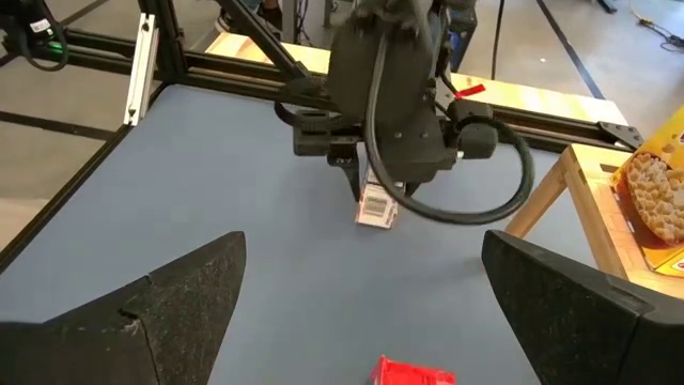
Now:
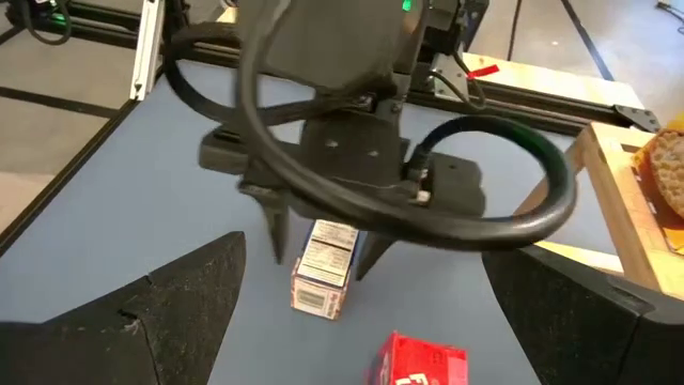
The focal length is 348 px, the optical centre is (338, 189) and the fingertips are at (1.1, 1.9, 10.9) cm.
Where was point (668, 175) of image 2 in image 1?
[644, 196]
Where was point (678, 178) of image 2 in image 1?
[653, 198]
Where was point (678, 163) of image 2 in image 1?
[652, 184]
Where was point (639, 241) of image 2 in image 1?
[619, 259]
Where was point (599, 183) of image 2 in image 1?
[580, 202]
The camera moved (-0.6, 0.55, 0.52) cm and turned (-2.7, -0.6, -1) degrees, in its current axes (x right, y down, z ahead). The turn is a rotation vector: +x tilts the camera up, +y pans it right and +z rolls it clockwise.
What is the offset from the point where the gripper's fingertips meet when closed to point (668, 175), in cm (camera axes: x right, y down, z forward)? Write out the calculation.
Match in image 1: (644, 196)
Lens distortion: small
Corrected for the turn = (644, 196) rotated by (2.7, 0.6, 1) degrees = (650, 185)
Shift in x = 650 − 668 = -18 px
Pixels from centre = 650 − 338 = 312 px
Depth = (focal length × move right − pixels from centre × move ahead) / shift = (348 × (-0.6) − 312 × 0.52) / (-18) = (-208.8 − 162.24) / (-18) = -371.04 / (-18) = 20.6 cm
Right of the camera ≈ 19.9 cm
Down from the camera ≈ -0.8 cm
Offset = (right, down, depth) − fingertips = (19.9, -0.8, 20.6) − (1.1, 1.9, 10.9) = (18.8, -2.7, 9.7) cm
Between the fingers? no
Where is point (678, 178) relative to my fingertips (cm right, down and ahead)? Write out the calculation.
Match in image 1: (653, 198)
Lens distortion: small
Corrected for the turn = (653, 198) rotated by (2.7, 0.6, 1) degrees = (659, 187)
Shift in x = 659 − 678 = -19 px
Pixels from centre = 659 − 338 = 321 px
Depth = (focal length × move right − pixels from centre × move ahead) / shift = (348 × (-0.6) − 321 × 0.52) / (-19) = (-208.8 − 166.92) / (-19) = -375.72 / (-19) = 19.8 cm
Right of the camera ≈ 19.6 cm
Down from the camera ≈ -0.7 cm
Offset = (right, down, depth) − fingertips = (19.6, -0.7, 19.8) − (1.1, 1.9, 10.9) = (18.5, -2.6, 8.9) cm
Between the fingers? no
